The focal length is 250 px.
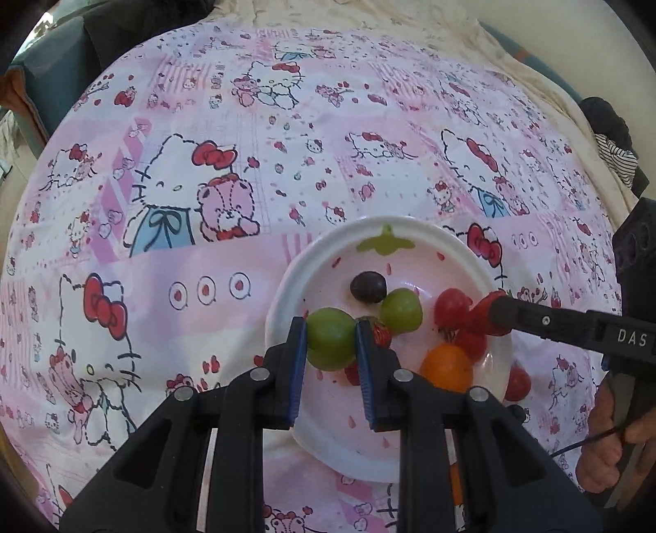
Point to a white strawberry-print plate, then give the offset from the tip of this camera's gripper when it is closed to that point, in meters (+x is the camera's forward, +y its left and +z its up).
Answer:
(287, 287), offset (0.025, 0.026, 0.020)

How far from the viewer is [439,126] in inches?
11.20

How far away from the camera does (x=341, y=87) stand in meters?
0.283

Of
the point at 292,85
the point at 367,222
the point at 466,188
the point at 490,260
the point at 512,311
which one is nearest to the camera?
the point at 512,311

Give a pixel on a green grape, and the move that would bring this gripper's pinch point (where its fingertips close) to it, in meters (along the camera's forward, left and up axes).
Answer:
(330, 345), offset (-0.017, -0.001, -0.003)

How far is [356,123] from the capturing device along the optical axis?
0.257m

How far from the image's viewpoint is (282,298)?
0.152 metres

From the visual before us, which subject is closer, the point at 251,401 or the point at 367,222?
the point at 251,401

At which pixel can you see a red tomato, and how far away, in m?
[518, 383], 0.154 m

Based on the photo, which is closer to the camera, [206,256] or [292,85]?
[206,256]

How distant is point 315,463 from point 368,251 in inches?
6.22

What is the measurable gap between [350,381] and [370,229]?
0.112m

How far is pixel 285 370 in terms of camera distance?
81 millimetres

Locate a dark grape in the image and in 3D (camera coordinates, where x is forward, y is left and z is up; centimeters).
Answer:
[368,287], at (17.7, -2.7, -1.7)

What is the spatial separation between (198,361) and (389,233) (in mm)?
169

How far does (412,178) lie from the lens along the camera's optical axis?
231 mm

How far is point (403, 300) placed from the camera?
168mm

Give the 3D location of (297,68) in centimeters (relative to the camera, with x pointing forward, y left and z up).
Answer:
(28.6, 4.7, 28.3)

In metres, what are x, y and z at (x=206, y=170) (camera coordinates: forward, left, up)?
(0.184, 0.104, 0.077)

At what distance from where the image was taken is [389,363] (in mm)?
85

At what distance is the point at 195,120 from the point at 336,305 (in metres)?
0.231
